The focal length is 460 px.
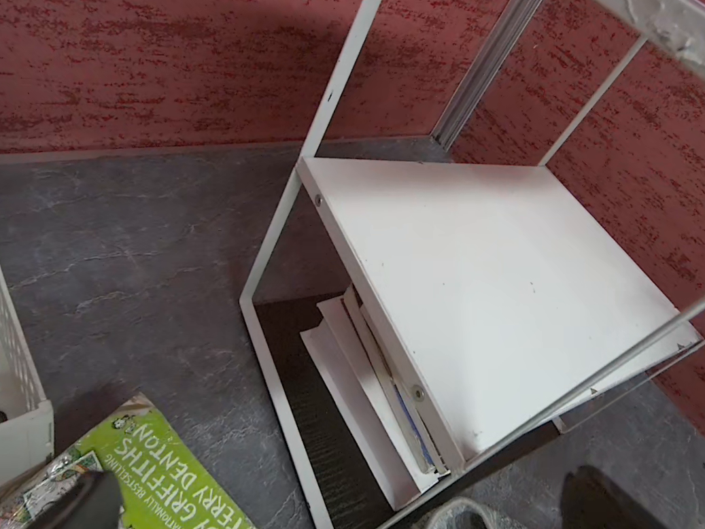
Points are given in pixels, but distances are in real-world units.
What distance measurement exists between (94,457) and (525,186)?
0.389m

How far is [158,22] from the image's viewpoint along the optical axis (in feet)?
1.409

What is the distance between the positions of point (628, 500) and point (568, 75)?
744 millimetres

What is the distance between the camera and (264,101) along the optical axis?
58.2 cm

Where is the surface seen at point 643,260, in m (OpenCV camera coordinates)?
(0.422, -0.008, 0.678)

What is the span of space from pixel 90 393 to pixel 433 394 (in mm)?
248

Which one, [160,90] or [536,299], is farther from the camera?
[160,90]

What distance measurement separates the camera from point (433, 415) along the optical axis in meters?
0.228

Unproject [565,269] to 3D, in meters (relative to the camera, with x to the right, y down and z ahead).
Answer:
(0.165, 0.002, 0.362)

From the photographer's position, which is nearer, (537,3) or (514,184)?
(514,184)

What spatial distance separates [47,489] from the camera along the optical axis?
25.7 cm

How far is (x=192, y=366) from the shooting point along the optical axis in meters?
0.373

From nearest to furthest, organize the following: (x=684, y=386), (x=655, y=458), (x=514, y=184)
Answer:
(x=514, y=184), (x=655, y=458), (x=684, y=386)

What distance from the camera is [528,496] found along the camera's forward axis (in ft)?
1.439

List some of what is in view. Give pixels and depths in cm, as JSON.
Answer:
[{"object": "bookshelf", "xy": [493, 292], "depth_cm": 30.4}]

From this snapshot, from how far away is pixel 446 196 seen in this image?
35.4 centimetres

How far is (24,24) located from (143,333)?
267mm

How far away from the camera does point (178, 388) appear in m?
0.358
